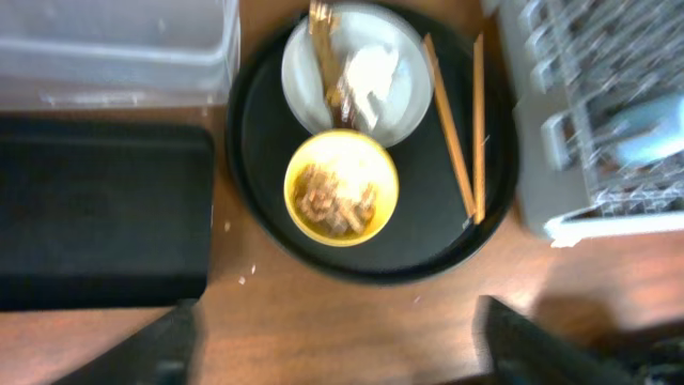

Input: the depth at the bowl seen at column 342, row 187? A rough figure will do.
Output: Approximately 40 cm.
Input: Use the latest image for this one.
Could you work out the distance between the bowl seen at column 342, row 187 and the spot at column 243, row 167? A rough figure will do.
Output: Approximately 12 cm.
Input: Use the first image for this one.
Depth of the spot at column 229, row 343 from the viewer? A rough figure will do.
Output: Approximately 37 cm.
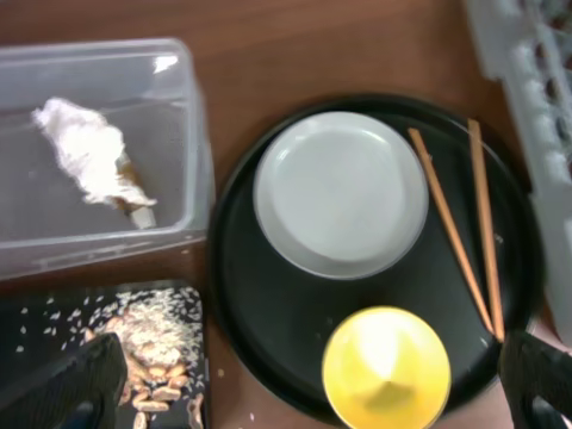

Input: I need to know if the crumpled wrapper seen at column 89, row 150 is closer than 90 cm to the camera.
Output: Yes.
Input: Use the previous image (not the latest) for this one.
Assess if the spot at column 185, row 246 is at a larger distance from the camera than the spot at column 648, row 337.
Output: No.
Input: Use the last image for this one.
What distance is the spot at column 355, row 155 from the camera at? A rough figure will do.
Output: Approximately 45 cm.
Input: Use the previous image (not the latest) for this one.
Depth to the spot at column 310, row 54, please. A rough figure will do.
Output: Approximately 44 cm.
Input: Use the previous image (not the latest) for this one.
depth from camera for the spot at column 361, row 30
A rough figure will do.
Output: Approximately 45 cm.
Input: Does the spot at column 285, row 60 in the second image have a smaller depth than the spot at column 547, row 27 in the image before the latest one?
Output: No.
